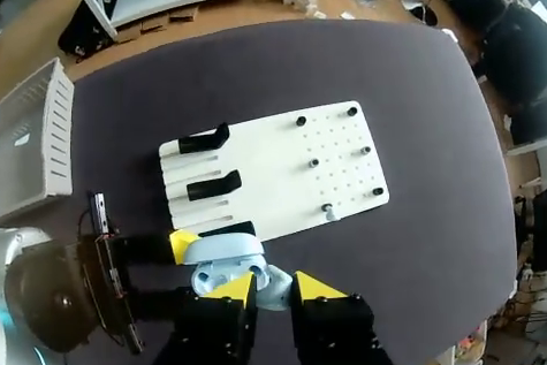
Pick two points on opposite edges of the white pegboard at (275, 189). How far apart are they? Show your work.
Real span ≈ 15.7 cm
Edge pixels: (258, 119), (287, 233)
Span in the image = √((287 − 258)² + (233 − 119)²) = 118 px
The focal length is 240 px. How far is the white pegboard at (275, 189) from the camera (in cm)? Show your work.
Depth = focal length × real span ÷ span in the image = 240 × 15.7 ÷ 118 = 31.9 cm
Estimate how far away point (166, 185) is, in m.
0.298
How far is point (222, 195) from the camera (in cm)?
30.5
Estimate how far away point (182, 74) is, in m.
0.328
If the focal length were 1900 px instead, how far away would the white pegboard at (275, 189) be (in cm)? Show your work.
Depth = focal length × real span ÷ span in the image = 1900 × 15.7 ÷ 118 = 252.8 cm
